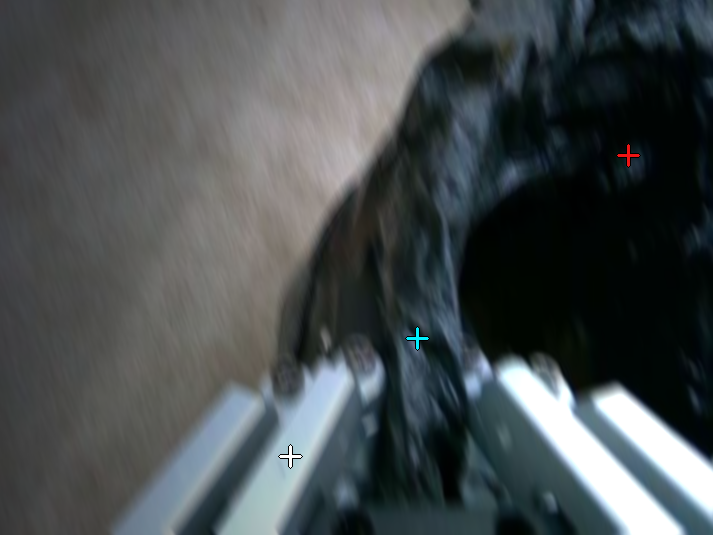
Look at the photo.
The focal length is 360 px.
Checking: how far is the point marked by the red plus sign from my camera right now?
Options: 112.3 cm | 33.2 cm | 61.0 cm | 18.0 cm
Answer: 18.0 cm
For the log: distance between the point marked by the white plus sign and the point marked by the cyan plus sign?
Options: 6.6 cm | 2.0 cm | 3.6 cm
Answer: 3.6 cm
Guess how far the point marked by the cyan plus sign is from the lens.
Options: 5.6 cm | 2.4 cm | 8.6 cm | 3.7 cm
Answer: 8.6 cm
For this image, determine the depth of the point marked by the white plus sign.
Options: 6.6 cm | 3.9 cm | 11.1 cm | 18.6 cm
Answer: 6.6 cm
